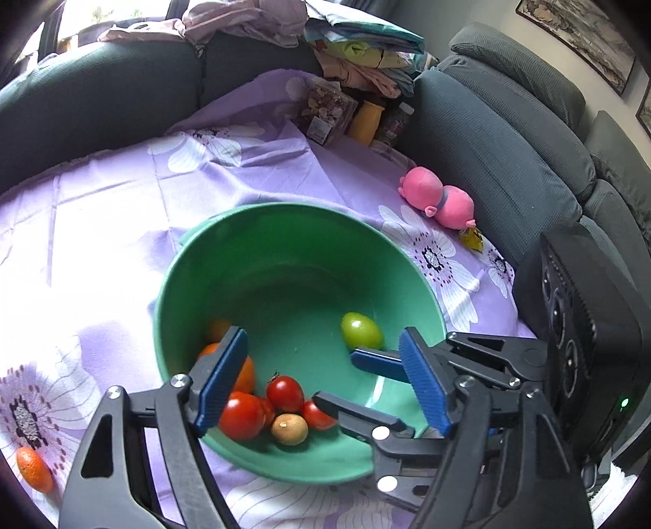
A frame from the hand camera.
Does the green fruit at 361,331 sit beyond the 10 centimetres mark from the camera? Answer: Yes.
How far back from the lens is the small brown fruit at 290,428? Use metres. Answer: 0.148 metres.
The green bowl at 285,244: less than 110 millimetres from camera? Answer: No.
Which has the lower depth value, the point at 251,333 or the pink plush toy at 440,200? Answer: The point at 251,333.
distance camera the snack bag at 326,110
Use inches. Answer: 17.0 inches.
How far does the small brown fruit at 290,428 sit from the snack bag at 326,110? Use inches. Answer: 20.2 inches.
